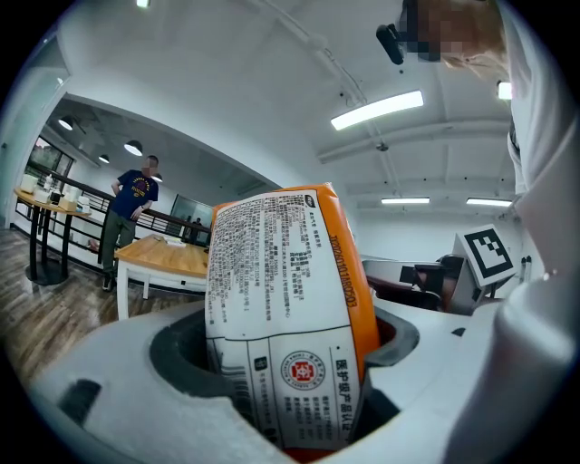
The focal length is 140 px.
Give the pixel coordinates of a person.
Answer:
[127,213]

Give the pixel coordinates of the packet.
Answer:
[286, 325]

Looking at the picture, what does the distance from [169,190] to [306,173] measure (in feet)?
20.854

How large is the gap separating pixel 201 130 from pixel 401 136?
3.525 meters

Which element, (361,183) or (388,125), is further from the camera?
(361,183)

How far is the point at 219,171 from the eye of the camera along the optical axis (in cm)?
501.0

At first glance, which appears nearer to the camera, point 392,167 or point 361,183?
point 392,167

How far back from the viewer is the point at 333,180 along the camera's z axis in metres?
3.618

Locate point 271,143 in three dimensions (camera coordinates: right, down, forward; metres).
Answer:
(-0.330, -1.637, 2.278)

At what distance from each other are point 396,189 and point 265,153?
11.620 feet

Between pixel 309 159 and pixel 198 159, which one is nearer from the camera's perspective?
pixel 309 159

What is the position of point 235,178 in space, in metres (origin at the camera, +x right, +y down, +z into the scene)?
(-2.309, -2.253, 5.421)

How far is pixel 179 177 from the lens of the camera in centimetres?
483.9

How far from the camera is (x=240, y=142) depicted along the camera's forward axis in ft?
6.251

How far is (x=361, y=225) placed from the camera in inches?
188.64

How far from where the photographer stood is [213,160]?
14.154 ft

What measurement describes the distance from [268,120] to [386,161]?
272.4 centimetres

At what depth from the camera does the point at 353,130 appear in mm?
2278

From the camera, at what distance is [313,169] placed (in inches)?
120.78
